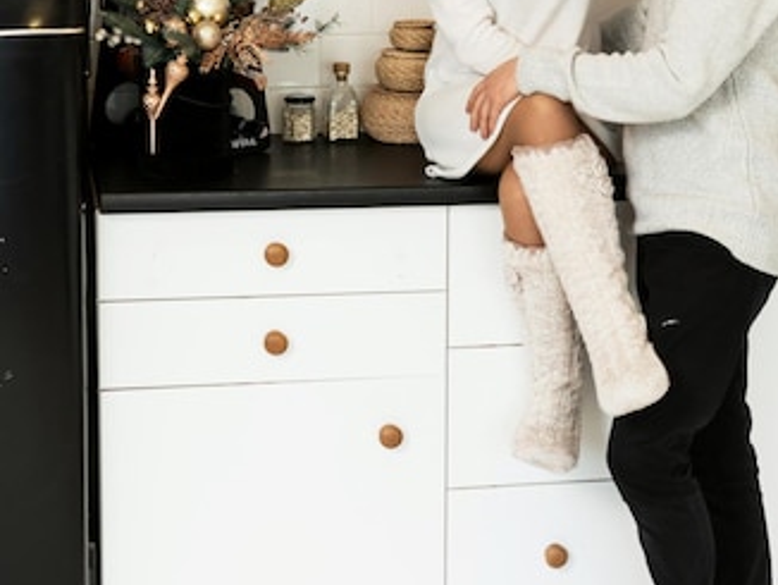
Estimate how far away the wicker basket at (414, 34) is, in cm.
348.6
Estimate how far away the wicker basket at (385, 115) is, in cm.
346.5
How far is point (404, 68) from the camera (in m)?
3.463
